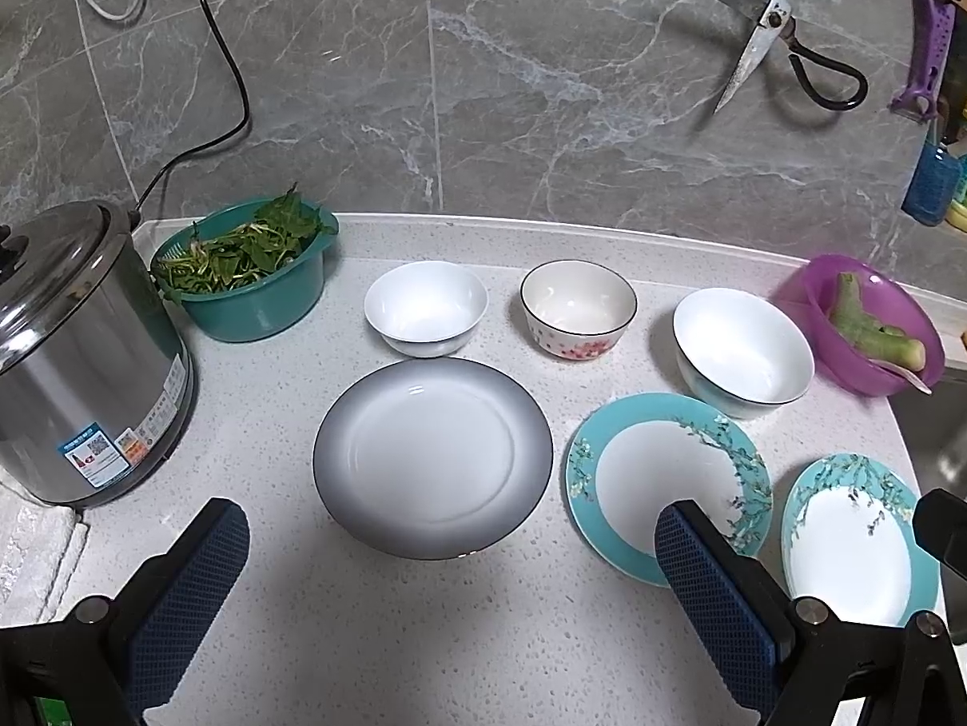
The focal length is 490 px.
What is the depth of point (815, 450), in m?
0.361
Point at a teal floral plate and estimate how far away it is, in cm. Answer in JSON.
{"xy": [667, 476], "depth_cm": 35.8}
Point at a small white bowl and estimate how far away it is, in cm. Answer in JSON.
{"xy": [425, 308], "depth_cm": 48.9}
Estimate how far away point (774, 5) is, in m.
0.253
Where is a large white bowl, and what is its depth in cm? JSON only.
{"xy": [743, 353], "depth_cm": 44.5}
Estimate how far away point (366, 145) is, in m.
0.471
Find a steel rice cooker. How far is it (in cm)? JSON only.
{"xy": [52, 364], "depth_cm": 25.2}
